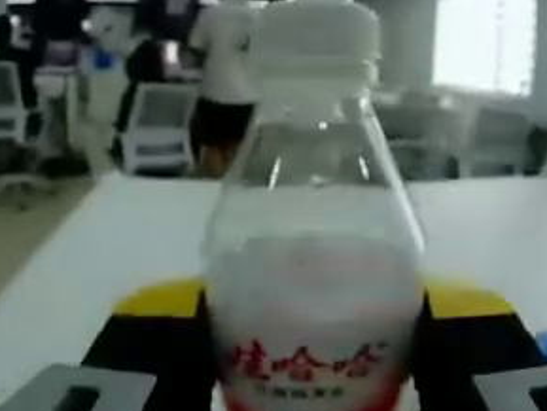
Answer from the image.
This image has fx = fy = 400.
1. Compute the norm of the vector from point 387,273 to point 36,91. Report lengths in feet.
9.7 ft
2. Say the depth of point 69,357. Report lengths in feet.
1.4 ft
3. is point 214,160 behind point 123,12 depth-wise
No
